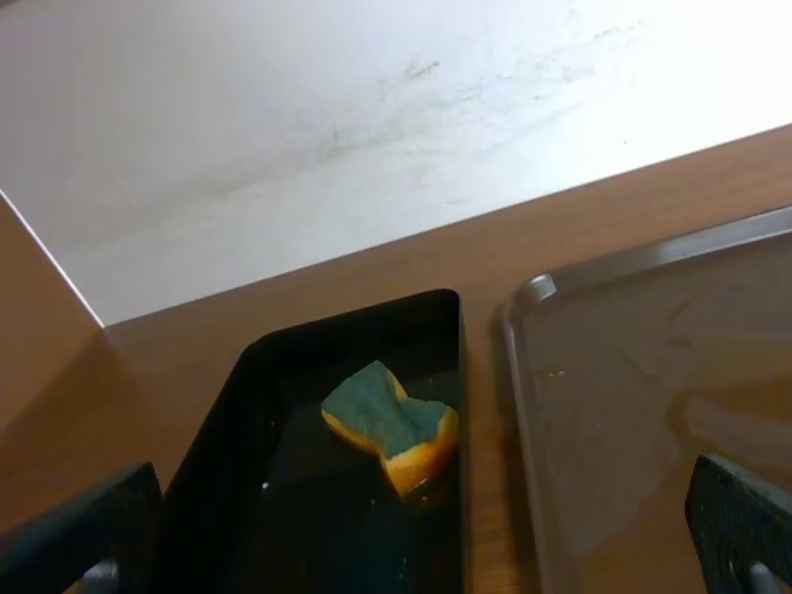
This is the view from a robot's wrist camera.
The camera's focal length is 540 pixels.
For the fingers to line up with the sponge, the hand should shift 1.5 centimeters left.
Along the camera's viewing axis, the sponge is 31.9 centimeters out.
